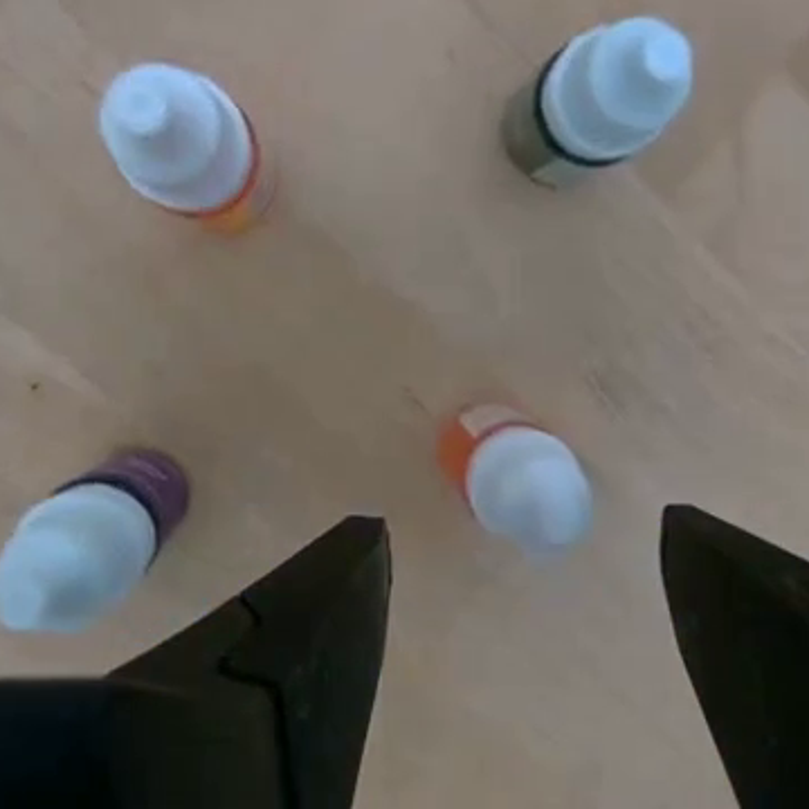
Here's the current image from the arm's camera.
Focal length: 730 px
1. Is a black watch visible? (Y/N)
N
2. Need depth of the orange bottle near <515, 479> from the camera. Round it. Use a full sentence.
The estimated depth of the orange bottle near <515, 479> from the camera is 10cm.
